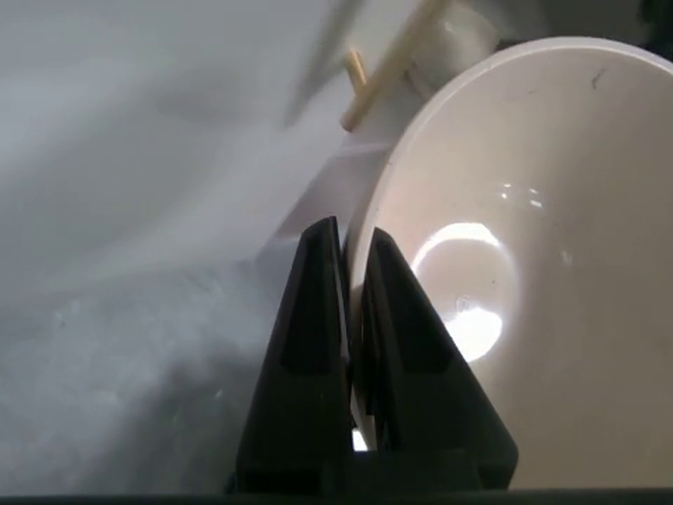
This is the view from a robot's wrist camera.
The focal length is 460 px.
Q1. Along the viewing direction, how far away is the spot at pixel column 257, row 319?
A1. Maybe 0.755 m.

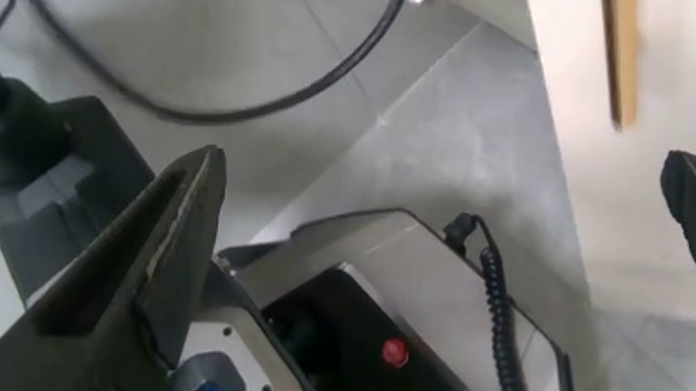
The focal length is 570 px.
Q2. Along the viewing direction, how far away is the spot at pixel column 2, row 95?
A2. Maybe 0.531 m.

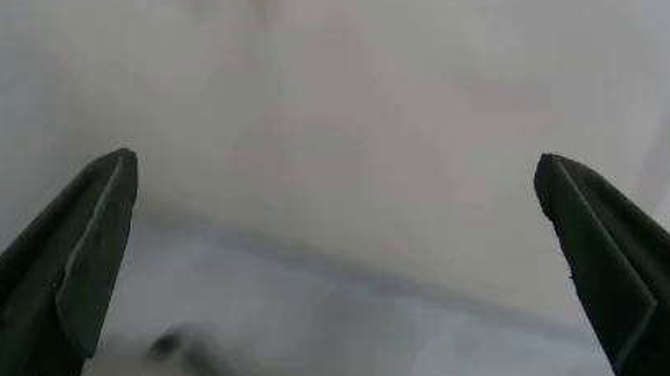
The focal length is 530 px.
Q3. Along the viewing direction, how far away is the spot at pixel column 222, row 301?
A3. Maybe 0.874 m.

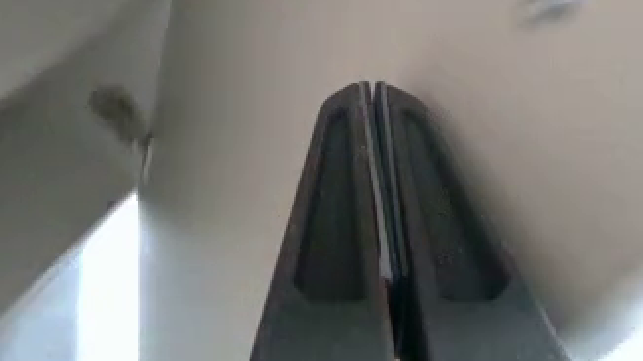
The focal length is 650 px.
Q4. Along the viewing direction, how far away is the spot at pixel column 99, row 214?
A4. Maybe 0.657 m.

